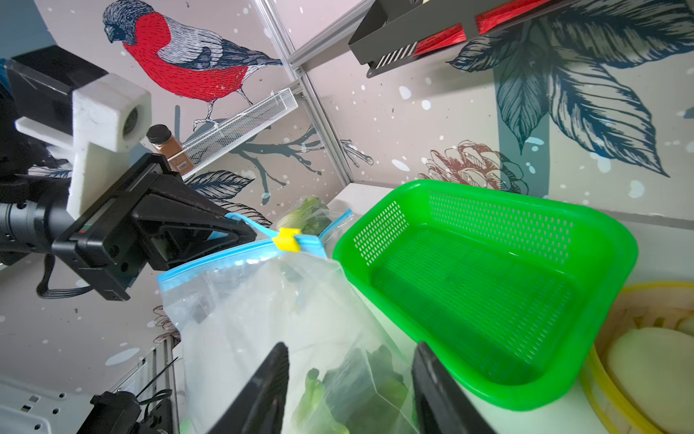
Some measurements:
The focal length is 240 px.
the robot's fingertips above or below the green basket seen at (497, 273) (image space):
below
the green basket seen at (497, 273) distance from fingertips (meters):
0.397
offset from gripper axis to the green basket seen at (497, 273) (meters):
right by 0.244, down by 0.174
